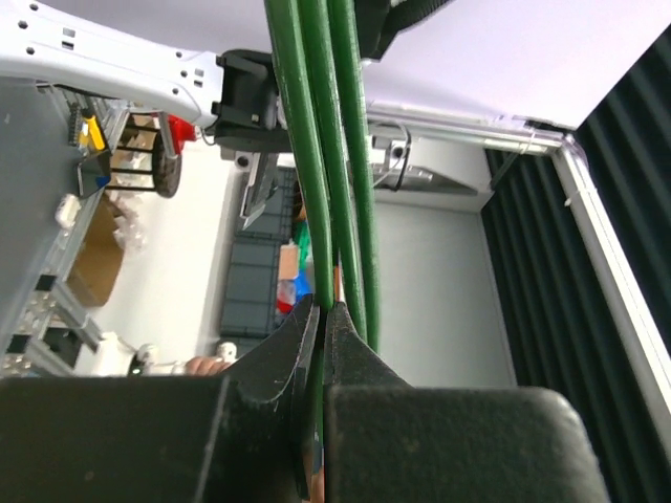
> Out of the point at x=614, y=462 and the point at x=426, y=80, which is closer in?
The point at x=426, y=80
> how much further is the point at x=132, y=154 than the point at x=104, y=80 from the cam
Approximately 1.875 meters
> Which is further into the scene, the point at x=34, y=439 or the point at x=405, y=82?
The point at x=405, y=82
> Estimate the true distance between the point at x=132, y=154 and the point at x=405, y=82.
Approximately 1.981 meters
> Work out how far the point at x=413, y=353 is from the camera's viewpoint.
Approximately 2.828 meters
